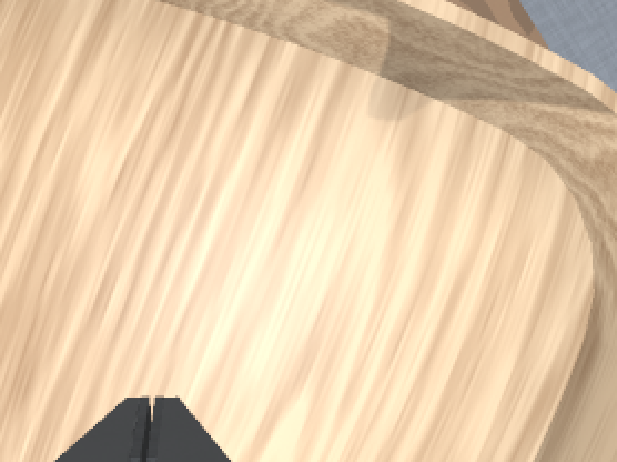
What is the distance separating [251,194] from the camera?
0.590 ft

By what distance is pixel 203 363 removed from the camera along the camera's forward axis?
0.176 m

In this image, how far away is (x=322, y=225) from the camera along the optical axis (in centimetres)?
18.2

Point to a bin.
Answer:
(200, 243)

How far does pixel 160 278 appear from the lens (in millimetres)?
176

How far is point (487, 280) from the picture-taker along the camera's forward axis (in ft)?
0.609

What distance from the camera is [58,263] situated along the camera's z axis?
0.173 metres

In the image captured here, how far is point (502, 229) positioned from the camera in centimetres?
18.7

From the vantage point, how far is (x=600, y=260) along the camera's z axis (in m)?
0.185

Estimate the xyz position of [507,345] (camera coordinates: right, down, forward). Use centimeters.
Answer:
(6.8, 3.7, 18.6)
